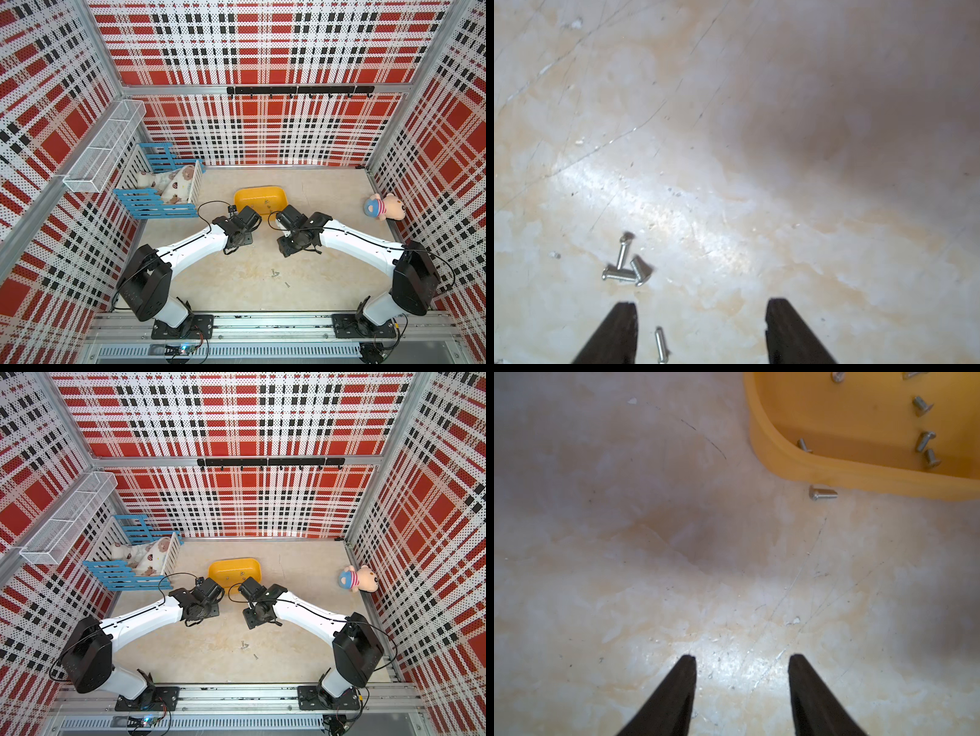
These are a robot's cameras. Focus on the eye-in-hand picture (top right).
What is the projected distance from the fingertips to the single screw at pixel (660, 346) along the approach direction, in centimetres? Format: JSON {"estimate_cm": 6.5}
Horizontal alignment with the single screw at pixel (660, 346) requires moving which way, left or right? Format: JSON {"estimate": "left"}
